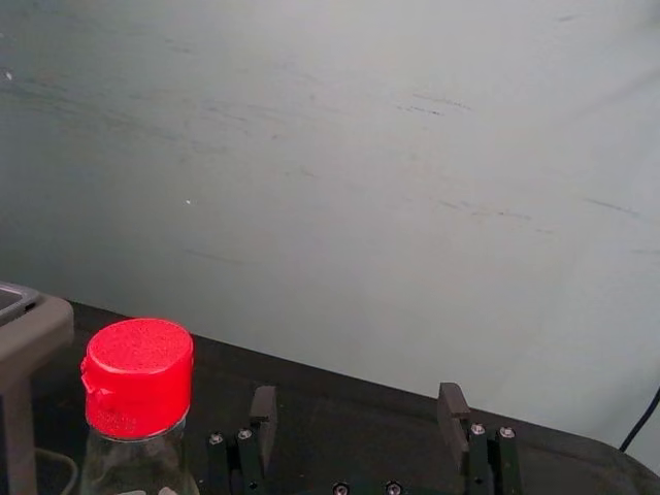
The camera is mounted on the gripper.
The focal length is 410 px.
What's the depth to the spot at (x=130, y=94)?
Approximately 648 mm
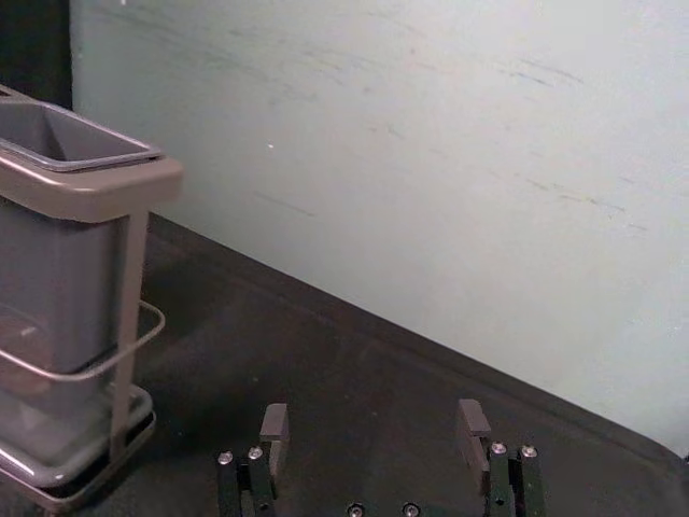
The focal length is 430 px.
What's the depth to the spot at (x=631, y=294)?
Approximately 640 mm
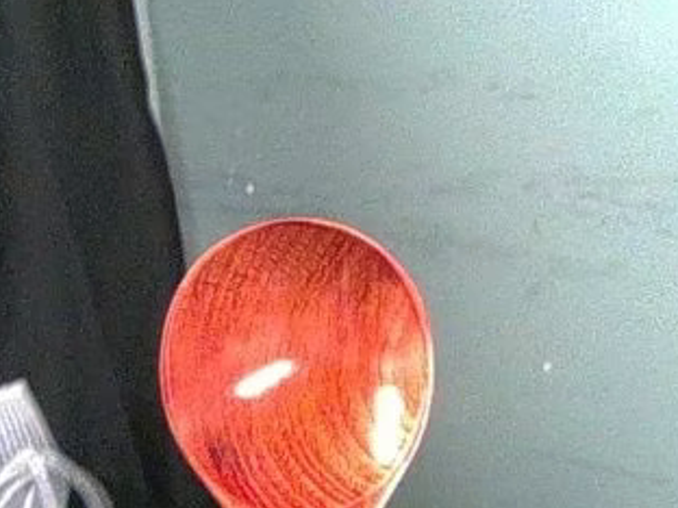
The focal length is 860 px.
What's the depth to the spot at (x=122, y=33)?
Approximately 878 mm
